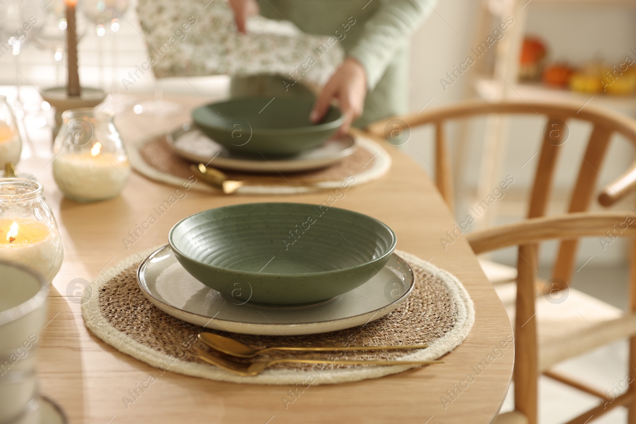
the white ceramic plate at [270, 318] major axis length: 243mm
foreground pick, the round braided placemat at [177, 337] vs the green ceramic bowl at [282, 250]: the round braided placemat
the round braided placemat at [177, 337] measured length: 343mm
